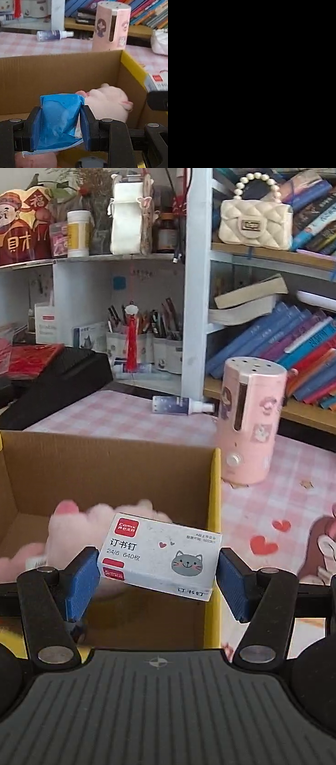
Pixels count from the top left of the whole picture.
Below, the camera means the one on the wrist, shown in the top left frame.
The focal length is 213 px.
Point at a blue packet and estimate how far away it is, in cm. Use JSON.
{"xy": [59, 119], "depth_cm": 12.9}
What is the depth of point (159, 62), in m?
0.584
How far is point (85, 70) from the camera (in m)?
0.361
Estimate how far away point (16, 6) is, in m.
0.678
